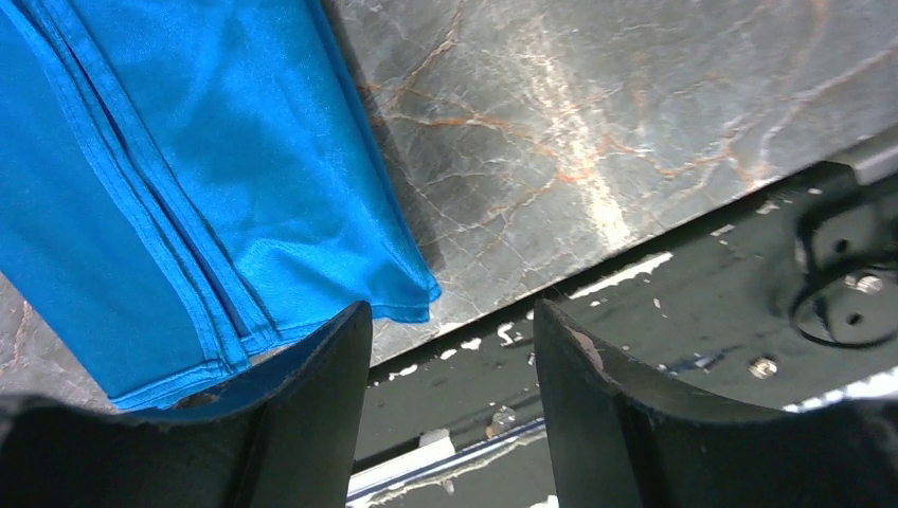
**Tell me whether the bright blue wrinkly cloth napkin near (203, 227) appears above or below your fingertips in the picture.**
In the picture, the bright blue wrinkly cloth napkin near (203, 227) is above the fingertips.

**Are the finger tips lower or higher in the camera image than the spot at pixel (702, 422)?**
In the camera image, the finger tips appear higher than the spot at pixel (702, 422).

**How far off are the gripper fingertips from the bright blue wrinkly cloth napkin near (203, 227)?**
0.108 m in a straight line.

